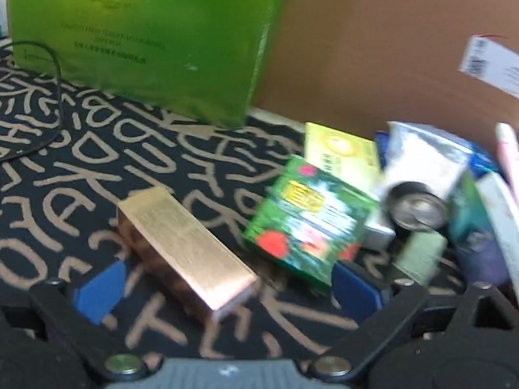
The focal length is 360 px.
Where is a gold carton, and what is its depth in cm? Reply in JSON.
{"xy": [174, 246], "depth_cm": 17.9}
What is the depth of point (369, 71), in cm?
31.4
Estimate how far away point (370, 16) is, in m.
0.284
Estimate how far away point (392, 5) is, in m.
0.271
